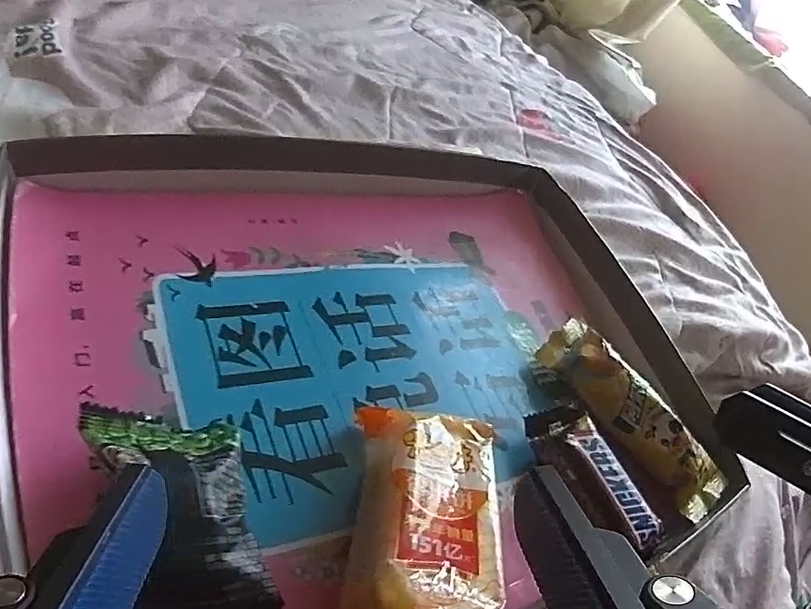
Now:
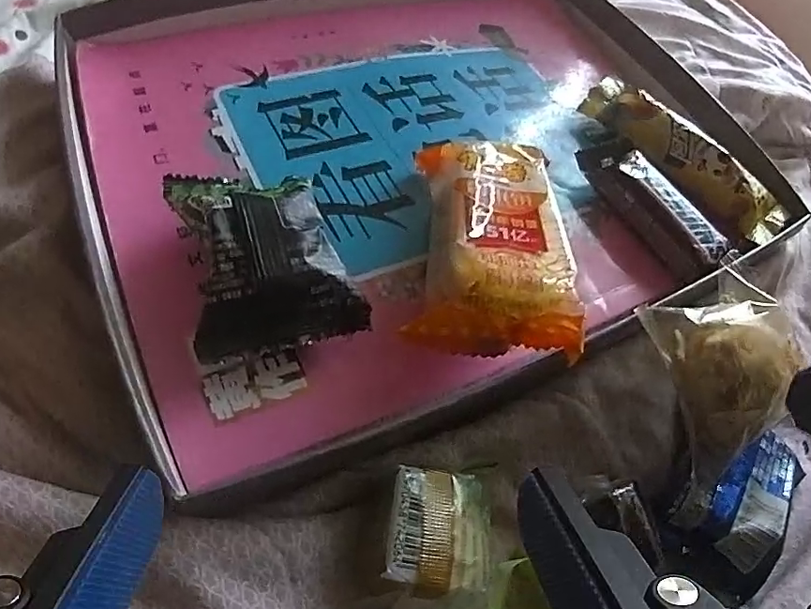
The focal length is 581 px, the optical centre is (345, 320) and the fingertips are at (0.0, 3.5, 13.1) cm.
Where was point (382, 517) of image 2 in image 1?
out of view
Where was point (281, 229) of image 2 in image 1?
[200, 514]
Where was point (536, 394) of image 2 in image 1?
out of view
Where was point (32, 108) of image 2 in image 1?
out of view
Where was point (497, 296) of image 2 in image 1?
out of view
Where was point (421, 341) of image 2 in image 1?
out of view
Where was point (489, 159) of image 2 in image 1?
[435, 436]
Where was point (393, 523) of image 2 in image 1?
out of view
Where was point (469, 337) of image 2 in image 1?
out of view
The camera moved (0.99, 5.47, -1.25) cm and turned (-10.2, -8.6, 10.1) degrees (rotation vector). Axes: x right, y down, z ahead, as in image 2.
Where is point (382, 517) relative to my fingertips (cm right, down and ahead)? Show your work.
In image 1: out of view, so can't triangulate
Depth by eye ≈ 14.0 cm
Right of the camera ≈ 0.9 cm
Down from the camera ≈ 4.9 cm
Offset = (right, down, depth) - fingertips = (0.9, 4.9, 14.0) - (0.0, 3.5, 13.1) = (0.9, 1.4, 0.9) cm
Would closing now pinch that exact spot? maybe
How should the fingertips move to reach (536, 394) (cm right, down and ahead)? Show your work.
In image 1: out of view, so can't triangulate
Depth by eye ≈ 17.0 cm
Right of the camera ≈ 5.9 cm
Down from the camera ≈ 2.3 cm
Offset = (right, down, depth) - fingertips = (5.9, 2.3, 17.0) - (0.0, 3.5, 13.1) = (5.9, -1.2, 3.9) cm
Would closing now pinch that exact spot? no
